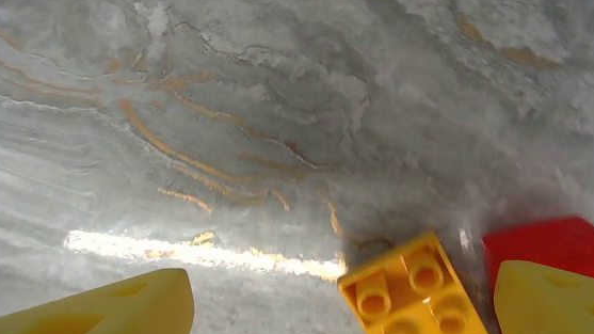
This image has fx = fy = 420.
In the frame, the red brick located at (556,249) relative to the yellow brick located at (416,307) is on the right.
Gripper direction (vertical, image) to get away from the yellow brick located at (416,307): up.
